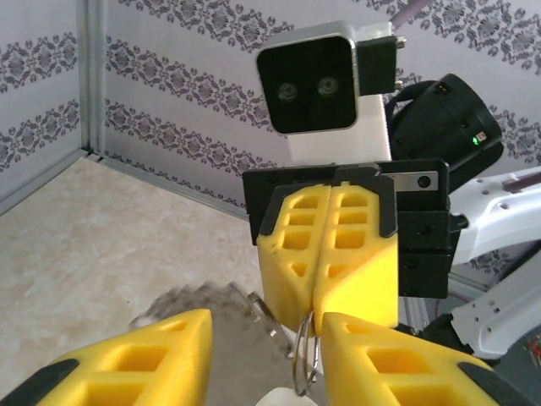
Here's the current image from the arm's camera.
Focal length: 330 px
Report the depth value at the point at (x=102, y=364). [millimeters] About 64 mm.
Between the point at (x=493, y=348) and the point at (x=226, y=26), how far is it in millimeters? About 645 mm.
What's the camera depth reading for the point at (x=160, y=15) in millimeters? About 606 mm.
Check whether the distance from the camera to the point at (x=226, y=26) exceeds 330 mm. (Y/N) Y.
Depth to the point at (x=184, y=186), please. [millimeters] About 788 mm.
